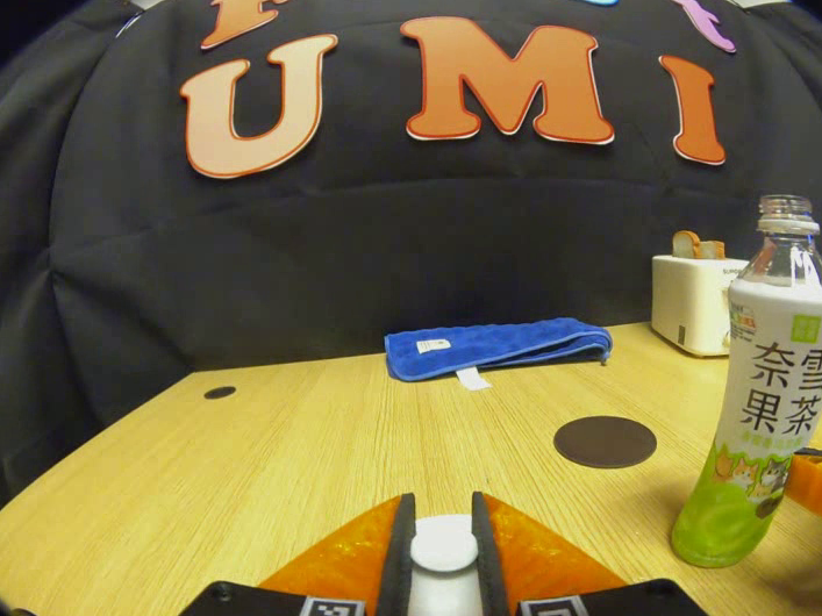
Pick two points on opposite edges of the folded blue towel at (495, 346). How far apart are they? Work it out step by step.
Real span ≈ 35.2 cm
Edge pixels: (387, 358), (609, 334)
Span in the image = sqrt((609 - 387)^2 + (358 - 334)^2) = 223 px
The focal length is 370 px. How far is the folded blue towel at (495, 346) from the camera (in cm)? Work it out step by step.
Depth = focal length * real span / span in the image = 370 * 35.2 / 223 = 58.4 cm
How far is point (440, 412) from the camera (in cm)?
44.0
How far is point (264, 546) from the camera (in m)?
0.211
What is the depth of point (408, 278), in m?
0.611
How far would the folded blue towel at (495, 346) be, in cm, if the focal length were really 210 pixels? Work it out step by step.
Depth = focal length * real span / span in the image = 210 * 35.2 / 223 = 33.1 cm
